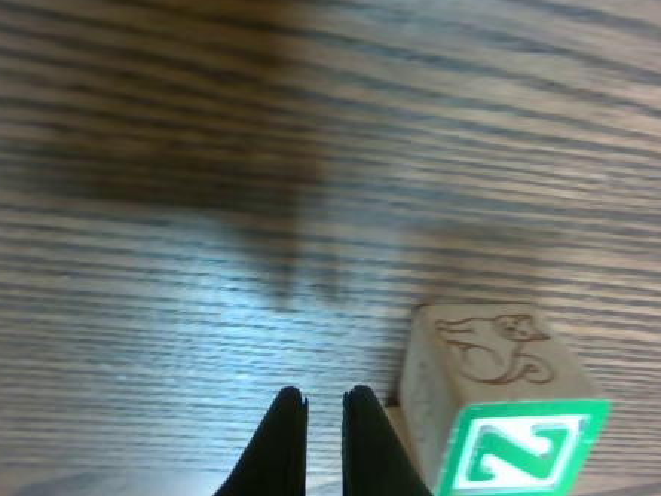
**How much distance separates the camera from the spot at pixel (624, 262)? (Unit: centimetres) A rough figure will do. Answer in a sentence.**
From the viewpoint of this photo, the spot at pixel (624, 262) is 11 centimetres away.

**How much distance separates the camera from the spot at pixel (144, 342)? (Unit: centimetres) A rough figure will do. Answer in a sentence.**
From the viewpoint of this photo, the spot at pixel (144, 342) is 11 centimetres away.

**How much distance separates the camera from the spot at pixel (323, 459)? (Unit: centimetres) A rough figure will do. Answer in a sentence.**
From the viewpoint of this photo, the spot at pixel (323, 459) is 14 centimetres away.

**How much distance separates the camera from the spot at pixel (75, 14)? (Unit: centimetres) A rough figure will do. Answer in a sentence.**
From the viewpoint of this photo, the spot at pixel (75, 14) is 8 centimetres away.

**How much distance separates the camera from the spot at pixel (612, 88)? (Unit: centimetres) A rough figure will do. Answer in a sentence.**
From the viewpoint of this photo, the spot at pixel (612, 88) is 9 centimetres away.

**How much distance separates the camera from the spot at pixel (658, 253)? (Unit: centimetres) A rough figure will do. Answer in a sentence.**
From the viewpoint of this photo, the spot at pixel (658, 253) is 11 centimetres away.

